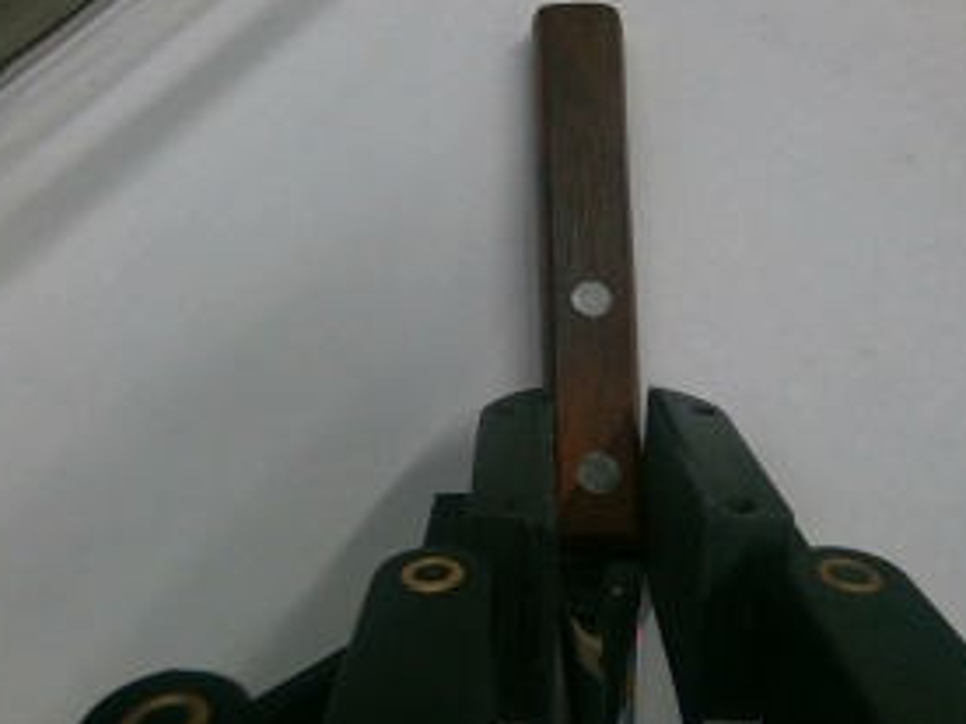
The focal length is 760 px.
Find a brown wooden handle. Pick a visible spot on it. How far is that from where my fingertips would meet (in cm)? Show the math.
Where the fingertips would meet: pixel (593, 456), depth ≈ 11.4 cm
Brown wooden handle: pixel (575, 29), depth ≈ 12.0 cm
Forward = object depth - fingertip depth = 12.0 - 11.4 = 0.6 cm
Right of the fingertips ≈ -0.2 cm
Down from the fingertips ≈ -6.7 cm
Total distance = √(forward² + right² + down²) = √(0.6² + (-0.2)² + (-6.7)²) = 6.7 cm
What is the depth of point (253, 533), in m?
0.111
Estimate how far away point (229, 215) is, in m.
0.129
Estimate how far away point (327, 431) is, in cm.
11.7
